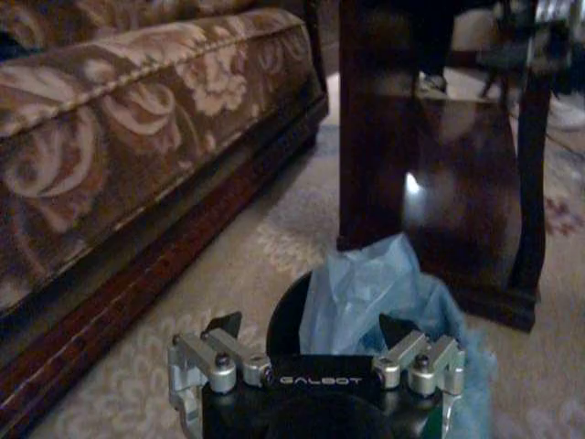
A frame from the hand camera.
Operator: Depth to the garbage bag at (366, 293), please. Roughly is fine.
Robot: 31 cm.
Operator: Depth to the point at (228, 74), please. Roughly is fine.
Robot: 72 cm.
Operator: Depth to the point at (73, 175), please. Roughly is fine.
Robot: 44 cm.
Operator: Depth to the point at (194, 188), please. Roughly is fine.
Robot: 77 cm.
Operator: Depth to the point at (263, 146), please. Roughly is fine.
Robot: 104 cm.
